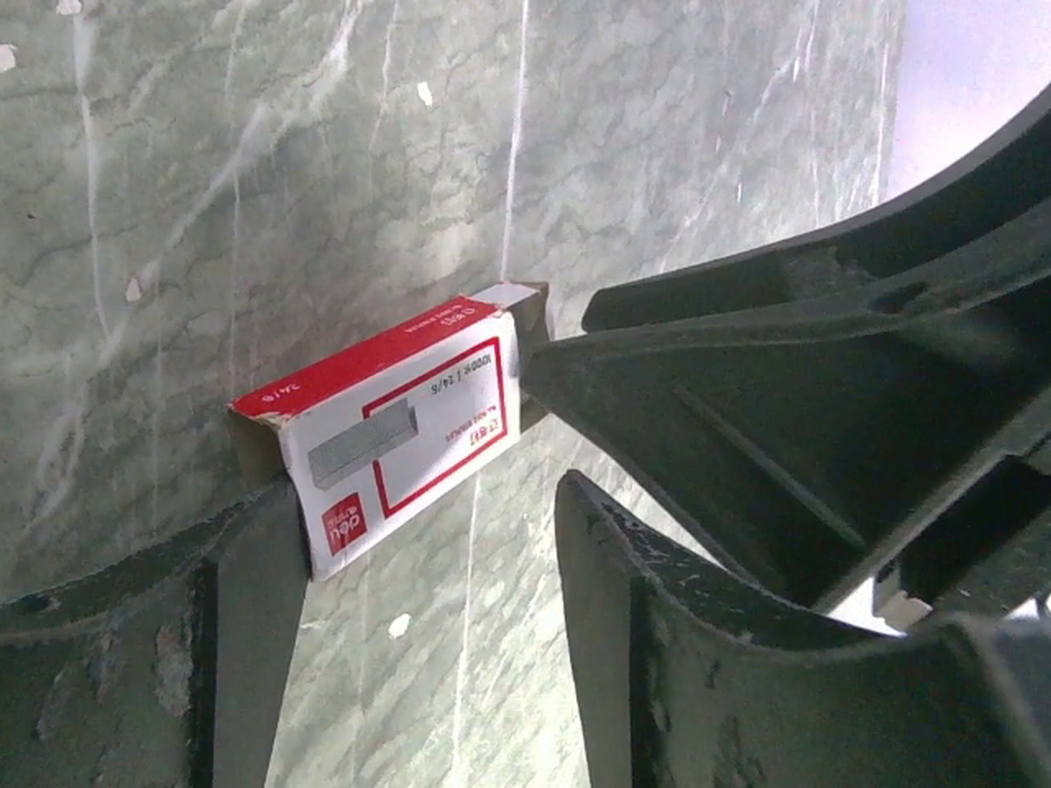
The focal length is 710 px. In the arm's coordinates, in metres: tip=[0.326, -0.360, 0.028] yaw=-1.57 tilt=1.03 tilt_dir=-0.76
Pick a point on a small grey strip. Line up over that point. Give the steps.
Small grey strip: at (381, 434)
Spot straight below the gripper: (412, 475)
Offset right in the image ≈ -0.008 m
Offset up in the image ≈ 0.011 m
Image right, in the arm's axes = (cos(yaw), sin(yaw)) = (cos(-1.57), sin(-1.57)) = (0.001, -1.000)
Image up, in the arm's axes = (-sin(yaw), cos(yaw)) = (1.000, 0.001)
Move = offset right * image right + offset up * image up = -0.008 * (0.001, -1.000) + 0.011 * (1.000, 0.001) = (0.011, 0.008) m
Goal = tip + move = (0.326, -0.360) + (0.011, 0.008) = (0.337, -0.352) m
Distance to move = sqrt(0.011^2 + 0.008^2) = 0.014 m
Lined up before moving (within 0.02 m)? 0.014 < 0.02, so yes
